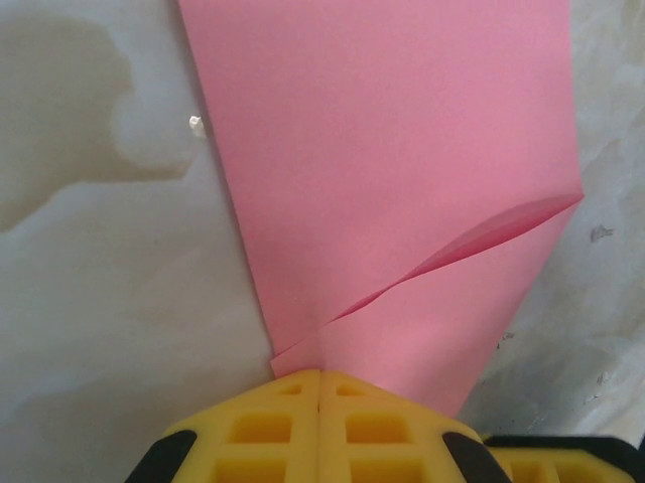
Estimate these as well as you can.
How far in front of the end effector tip, along its axis, is the paper at <383, 151>? Reply in plain English.
=> The paper at <383, 151> lies ahead of the gripper tips, along the gripper axis, by 0.6 inches.
camera view, up or down, to get the fingers pointed at the paper at <383, 151>
Reply in plain English.
=> In this camera frame, the fingers aim at the paper at <383, 151> once they move up.
Where's the paper at <383, 151> relative to the claw, left or right? Reply in plain English.
=> To grasp the paper at <383, 151>, the jaws have to slide right.
